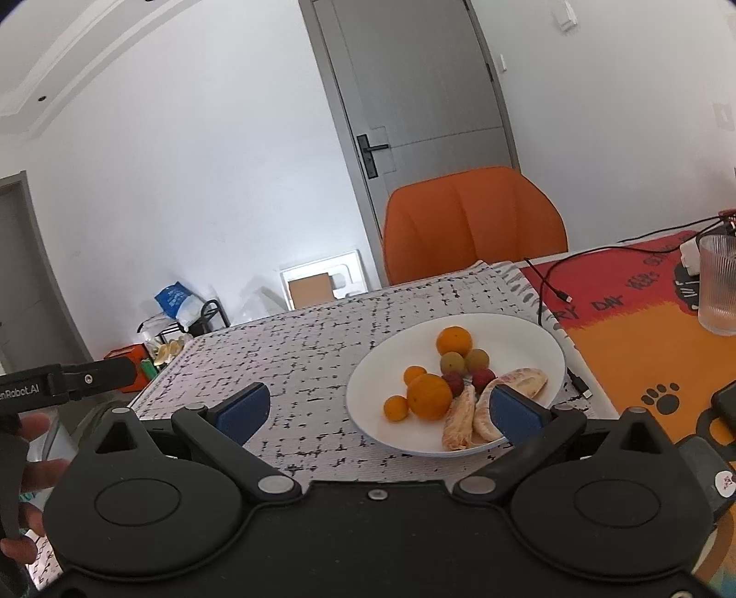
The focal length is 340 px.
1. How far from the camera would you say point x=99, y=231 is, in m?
1.82 meters or so.
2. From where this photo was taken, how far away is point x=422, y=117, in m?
The camera is 1.56 meters from point x=422, y=117.
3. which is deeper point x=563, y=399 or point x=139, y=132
Point x=139, y=132 lies farther out.
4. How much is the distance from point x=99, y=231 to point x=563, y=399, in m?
About 2.73 meters apart.
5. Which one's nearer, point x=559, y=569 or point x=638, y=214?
point x=559, y=569
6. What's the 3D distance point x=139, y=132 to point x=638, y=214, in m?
Straight line: 2.53 meters.
